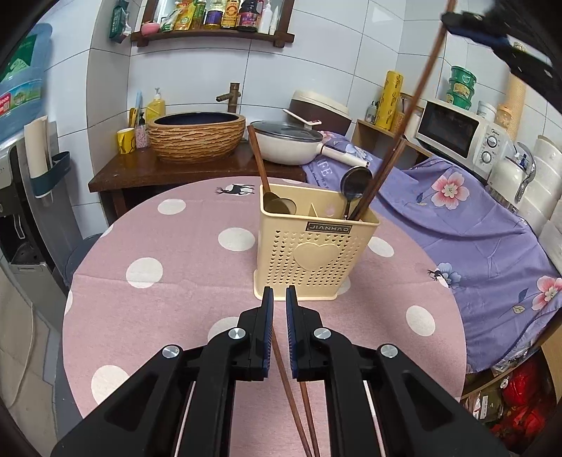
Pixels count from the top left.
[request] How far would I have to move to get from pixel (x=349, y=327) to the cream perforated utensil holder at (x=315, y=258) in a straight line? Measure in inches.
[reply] 5.1
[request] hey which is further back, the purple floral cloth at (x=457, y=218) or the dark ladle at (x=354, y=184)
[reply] purple floral cloth
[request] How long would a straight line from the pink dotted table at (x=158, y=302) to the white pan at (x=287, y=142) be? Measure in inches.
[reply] 23.7
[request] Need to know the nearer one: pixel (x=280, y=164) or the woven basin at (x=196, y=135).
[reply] woven basin at (x=196, y=135)
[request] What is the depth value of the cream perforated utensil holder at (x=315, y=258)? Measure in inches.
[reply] 10.3
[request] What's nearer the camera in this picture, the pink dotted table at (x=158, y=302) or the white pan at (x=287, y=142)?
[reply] pink dotted table
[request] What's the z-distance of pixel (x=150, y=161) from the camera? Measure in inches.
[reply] 25.9
